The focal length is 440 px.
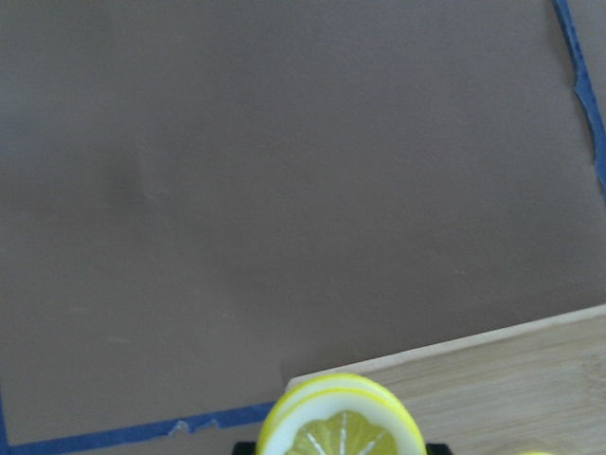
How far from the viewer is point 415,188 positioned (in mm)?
257

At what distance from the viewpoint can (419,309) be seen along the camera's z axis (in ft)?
0.827

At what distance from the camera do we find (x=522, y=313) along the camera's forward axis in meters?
0.243

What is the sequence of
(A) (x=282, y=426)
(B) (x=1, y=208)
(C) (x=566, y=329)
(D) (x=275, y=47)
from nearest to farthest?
(A) (x=282, y=426) → (C) (x=566, y=329) → (D) (x=275, y=47) → (B) (x=1, y=208)

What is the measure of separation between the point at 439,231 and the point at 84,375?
24.0cm

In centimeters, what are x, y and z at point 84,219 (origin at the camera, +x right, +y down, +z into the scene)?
(-14.4, -0.4, 28.8)

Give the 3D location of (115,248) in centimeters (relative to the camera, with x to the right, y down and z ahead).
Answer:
(-12.2, 1.5, 28.4)

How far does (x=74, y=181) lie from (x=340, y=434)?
0.246 metres

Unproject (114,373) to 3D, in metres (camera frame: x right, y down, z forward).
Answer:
(-0.121, 0.094, 0.278)

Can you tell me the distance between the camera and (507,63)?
254 millimetres

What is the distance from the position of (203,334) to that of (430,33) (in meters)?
0.228

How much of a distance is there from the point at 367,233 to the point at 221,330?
0.353 feet

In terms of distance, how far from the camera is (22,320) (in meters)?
0.290

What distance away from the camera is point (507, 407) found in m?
0.224

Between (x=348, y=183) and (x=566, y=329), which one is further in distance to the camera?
(x=348, y=183)

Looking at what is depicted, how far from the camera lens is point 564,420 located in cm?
21.9

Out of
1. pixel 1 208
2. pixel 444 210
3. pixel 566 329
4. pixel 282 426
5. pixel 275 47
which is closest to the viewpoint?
pixel 282 426

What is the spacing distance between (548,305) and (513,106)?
11.4cm

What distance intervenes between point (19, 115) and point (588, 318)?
0.370m

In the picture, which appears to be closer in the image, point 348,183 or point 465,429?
point 465,429

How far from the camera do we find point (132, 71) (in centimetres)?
29.0

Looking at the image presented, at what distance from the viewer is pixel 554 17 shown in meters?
0.251
